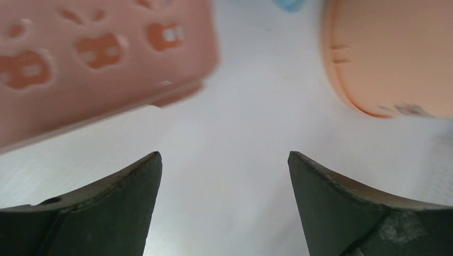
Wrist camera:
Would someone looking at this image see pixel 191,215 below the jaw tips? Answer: yes
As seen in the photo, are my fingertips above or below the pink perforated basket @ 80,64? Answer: below
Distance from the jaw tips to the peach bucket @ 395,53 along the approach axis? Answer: around 11.8 cm
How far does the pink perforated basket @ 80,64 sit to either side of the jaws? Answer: 13.2 cm to the left
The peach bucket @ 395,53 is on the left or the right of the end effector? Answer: right
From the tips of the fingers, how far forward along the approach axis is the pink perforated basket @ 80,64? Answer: around 9.6 cm
